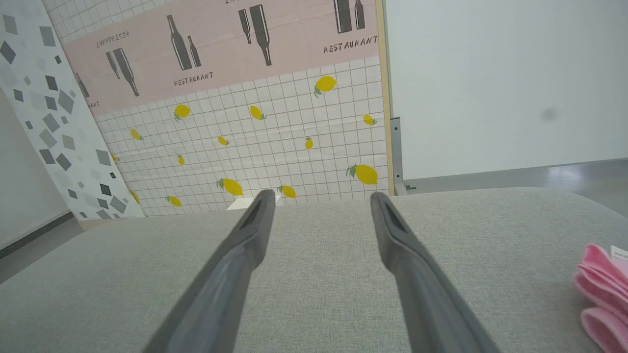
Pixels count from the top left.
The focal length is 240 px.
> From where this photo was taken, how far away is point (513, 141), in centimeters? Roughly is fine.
about 96 cm
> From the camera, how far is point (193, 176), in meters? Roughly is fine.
about 1.09 m
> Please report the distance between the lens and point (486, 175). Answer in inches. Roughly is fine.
about 41 in
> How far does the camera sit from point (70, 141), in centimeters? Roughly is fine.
about 113 cm
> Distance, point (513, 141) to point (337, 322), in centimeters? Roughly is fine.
about 110 cm
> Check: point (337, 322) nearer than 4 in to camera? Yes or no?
no
